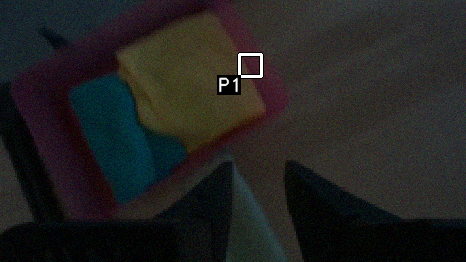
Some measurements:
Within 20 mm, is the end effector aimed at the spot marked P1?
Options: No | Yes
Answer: No
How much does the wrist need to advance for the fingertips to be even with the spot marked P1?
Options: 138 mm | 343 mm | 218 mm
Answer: 218 mm
